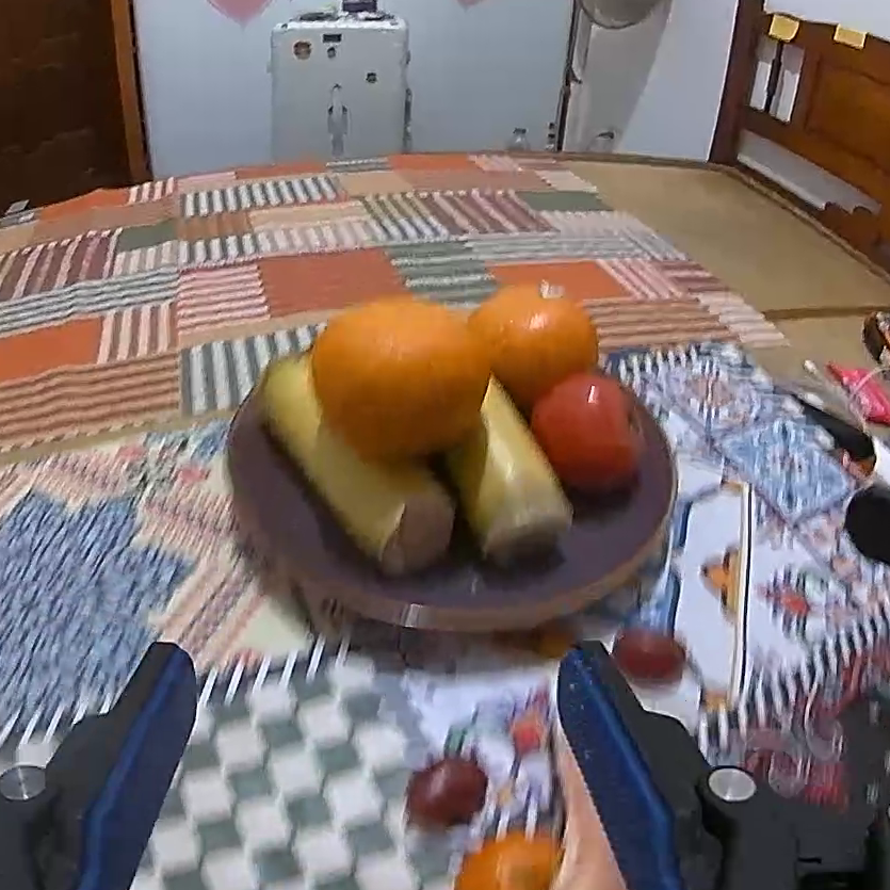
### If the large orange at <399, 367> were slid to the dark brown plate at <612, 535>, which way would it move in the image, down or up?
down

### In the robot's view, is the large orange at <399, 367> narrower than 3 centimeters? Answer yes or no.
no

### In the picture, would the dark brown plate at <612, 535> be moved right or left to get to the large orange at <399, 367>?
left

